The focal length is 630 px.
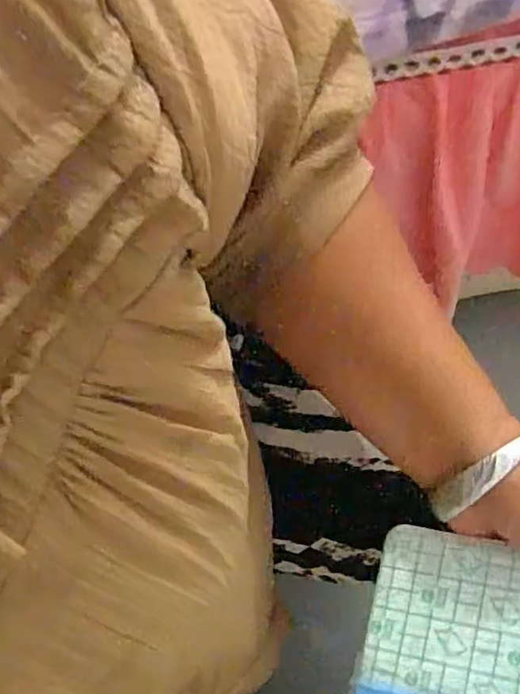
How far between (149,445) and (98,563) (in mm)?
35

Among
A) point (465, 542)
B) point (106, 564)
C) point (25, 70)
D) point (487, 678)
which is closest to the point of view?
point (25, 70)

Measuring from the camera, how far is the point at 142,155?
5.85 inches

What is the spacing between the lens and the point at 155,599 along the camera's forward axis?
0.18 m

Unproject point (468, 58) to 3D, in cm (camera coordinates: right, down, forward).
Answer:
(13.7, -17.2, 46.8)

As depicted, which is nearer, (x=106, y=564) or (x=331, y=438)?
(x=106, y=564)

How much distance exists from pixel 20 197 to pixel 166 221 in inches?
1.17

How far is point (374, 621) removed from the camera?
27.8cm

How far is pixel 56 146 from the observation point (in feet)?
0.46

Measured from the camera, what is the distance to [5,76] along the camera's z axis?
0.445ft

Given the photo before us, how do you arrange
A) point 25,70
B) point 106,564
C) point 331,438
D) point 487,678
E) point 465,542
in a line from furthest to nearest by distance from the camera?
point 331,438 → point 465,542 → point 487,678 → point 106,564 → point 25,70

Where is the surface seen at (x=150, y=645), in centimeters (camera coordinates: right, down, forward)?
(-3.4, 9.1, 18.1)

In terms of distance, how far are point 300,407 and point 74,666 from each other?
0.23 m

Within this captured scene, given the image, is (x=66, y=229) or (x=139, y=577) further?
(x=139, y=577)

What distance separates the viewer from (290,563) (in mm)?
397

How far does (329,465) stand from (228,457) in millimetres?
172

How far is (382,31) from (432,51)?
4.0cm

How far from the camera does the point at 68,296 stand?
0.481 ft

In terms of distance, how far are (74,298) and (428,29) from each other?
0.37 m

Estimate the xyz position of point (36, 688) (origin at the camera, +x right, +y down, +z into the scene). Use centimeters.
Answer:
(-6.3, 9.4, 16.2)

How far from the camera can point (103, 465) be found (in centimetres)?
16.3

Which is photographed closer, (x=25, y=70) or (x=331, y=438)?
(x=25, y=70)

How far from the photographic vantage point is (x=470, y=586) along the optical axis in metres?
0.27
